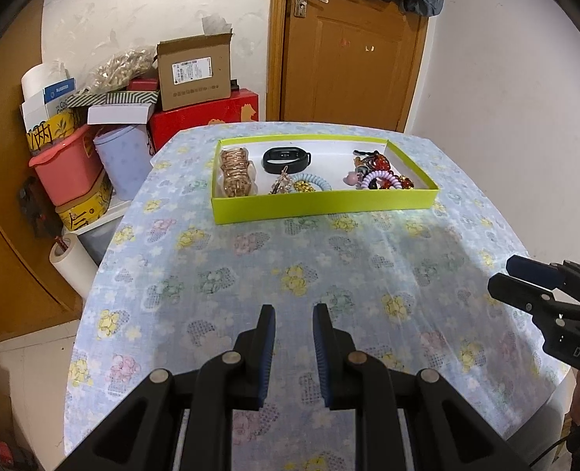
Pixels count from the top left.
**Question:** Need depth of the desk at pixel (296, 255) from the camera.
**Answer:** 8.6 in.

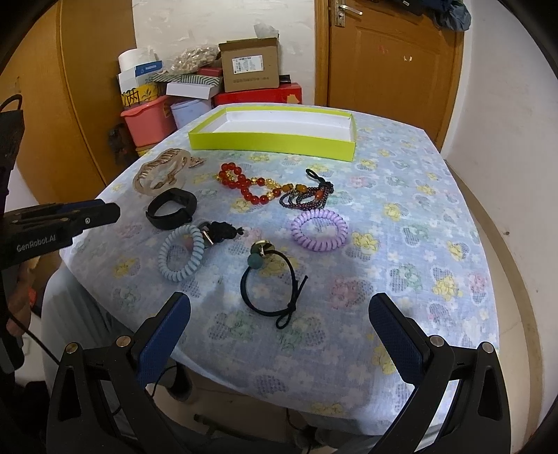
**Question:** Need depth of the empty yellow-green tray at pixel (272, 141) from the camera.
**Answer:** 11.6 in.

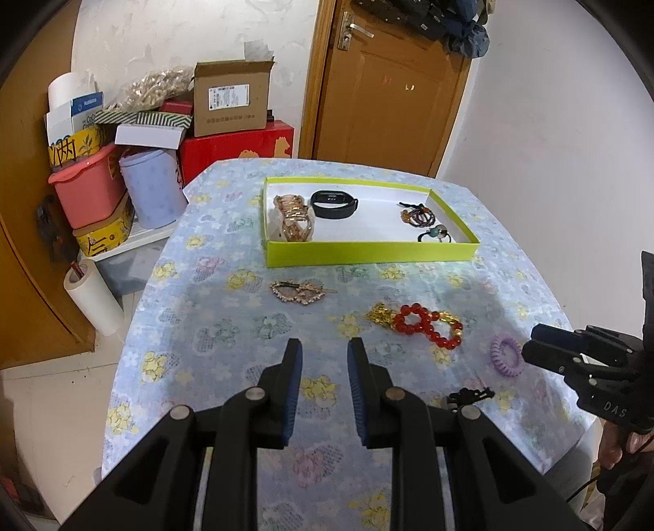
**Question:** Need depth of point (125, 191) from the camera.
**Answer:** 24.7 in.

